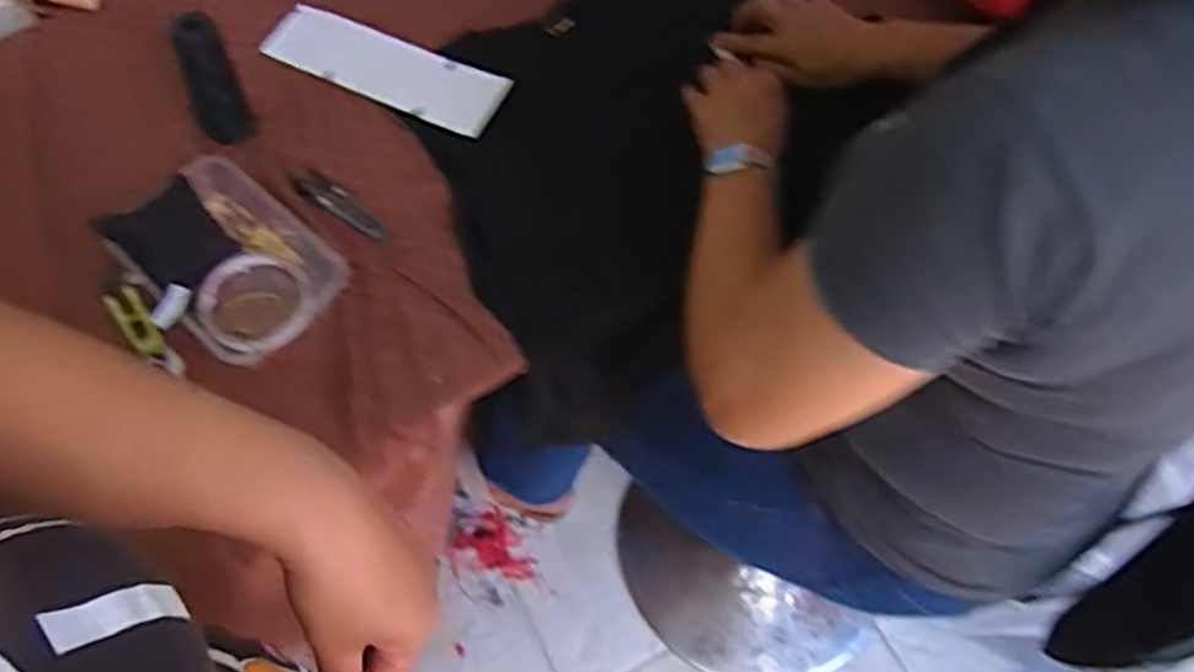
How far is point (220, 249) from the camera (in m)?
0.659
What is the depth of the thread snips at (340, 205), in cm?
72.2
